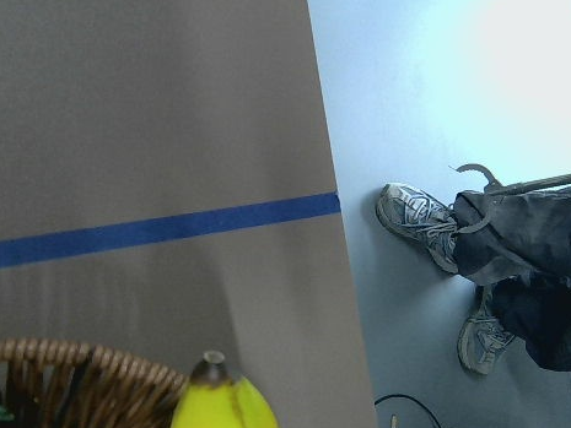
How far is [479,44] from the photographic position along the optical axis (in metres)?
1.44

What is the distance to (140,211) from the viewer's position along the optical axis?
23.4 cm

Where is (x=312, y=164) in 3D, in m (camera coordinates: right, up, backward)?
(0.013, 0.023, -0.270)

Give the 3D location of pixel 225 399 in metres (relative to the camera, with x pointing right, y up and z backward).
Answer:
(-0.018, -0.055, -0.164)

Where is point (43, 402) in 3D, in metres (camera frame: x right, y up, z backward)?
(-0.085, -0.067, -0.192)

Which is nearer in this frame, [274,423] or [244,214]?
[274,423]

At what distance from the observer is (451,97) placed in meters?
1.39

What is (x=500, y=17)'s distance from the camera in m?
1.48

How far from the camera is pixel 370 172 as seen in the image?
1.26 m

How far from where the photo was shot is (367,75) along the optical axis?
129.1 centimetres

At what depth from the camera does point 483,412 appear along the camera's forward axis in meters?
1.31

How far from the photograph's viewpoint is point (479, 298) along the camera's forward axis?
134.2cm

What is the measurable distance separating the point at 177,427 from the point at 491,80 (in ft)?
4.75

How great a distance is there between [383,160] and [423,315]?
1.176ft

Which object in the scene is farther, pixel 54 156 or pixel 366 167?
pixel 366 167

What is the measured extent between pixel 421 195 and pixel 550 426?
673 mm

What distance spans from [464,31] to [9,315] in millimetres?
1417

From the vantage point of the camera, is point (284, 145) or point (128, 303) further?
point (284, 145)

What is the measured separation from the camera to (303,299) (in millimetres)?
262

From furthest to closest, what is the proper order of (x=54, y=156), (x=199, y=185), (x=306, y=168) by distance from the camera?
(x=306, y=168)
(x=199, y=185)
(x=54, y=156)

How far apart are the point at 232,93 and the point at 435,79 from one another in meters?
1.21

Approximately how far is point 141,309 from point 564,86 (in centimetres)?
159.0

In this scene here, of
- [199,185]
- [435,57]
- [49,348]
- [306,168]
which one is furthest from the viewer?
[435,57]
